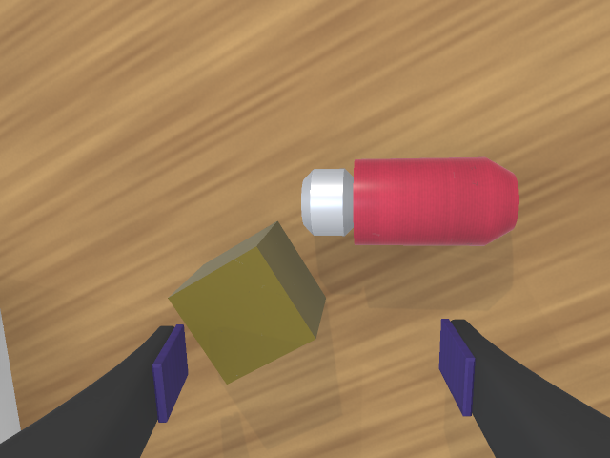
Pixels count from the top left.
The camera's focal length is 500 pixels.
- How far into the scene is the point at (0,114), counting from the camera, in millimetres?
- 157 millimetres.
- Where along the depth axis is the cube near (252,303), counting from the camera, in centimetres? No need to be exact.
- 13 centimetres.
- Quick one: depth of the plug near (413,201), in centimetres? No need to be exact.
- 12 centimetres.
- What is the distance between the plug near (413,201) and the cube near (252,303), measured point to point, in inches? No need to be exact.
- 2 inches.
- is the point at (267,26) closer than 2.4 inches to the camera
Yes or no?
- No.
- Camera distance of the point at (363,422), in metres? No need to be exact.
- 0.17 metres.
